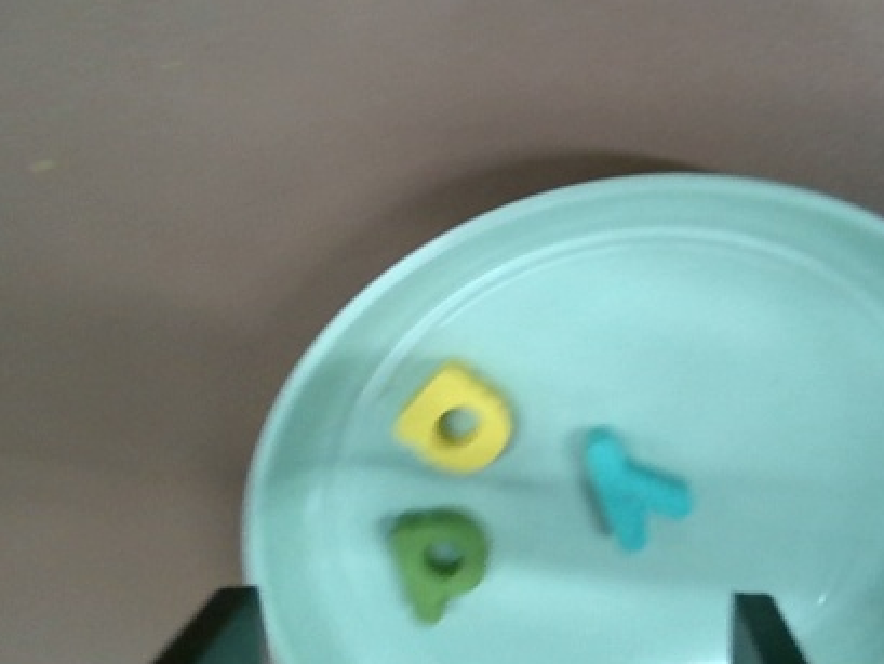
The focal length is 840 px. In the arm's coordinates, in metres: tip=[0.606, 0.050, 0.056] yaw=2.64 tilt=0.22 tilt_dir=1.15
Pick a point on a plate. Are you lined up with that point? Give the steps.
Plate: at (785, 355)
Spot straight below the gripper: (510, 469)
Gap right in the image: about 0.068 m
Gap up in the image: about 0.032 m
Image right, in the arm's axes = (cos(yaw), sin(yaw)) = (cos(2.64), sin(2.64)) = (-0.877, 0.481)
Image up, in the arm's axes = (-sin(yaw), cos(yaw)) = (-0.481, -0.877)
Move = gap right * image right + gap up * image up = 0.068 * (-0.877, 0.481) + 0.032 * (-0.481, -0.877) = (-0.075, 0.005) m
Target = tip + move = (0.606, 0.050) + (-0.075, 0.005) = (0.531, 0.055) m
Length of the move = sqrt((-0.075)^2 + 0.005^2) = 0.075 m
Lined up (within 0.02 m)? 0.075 >= 0.02, so no
